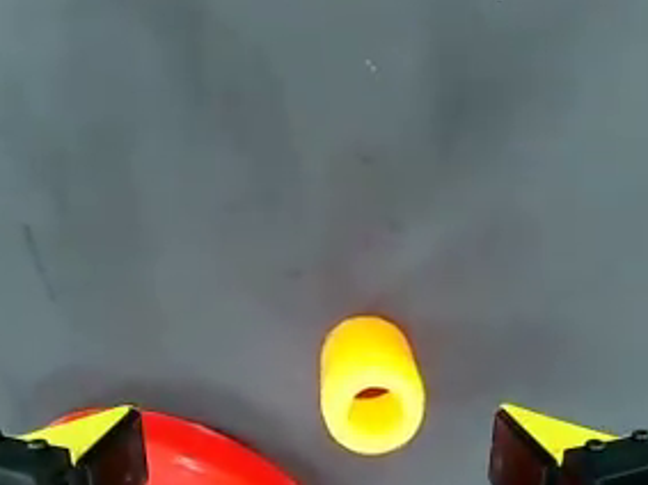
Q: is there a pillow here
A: No.
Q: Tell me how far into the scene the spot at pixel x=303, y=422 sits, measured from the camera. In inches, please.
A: 6.7 inches.
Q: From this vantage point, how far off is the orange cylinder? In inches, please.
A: 4.8 inches.
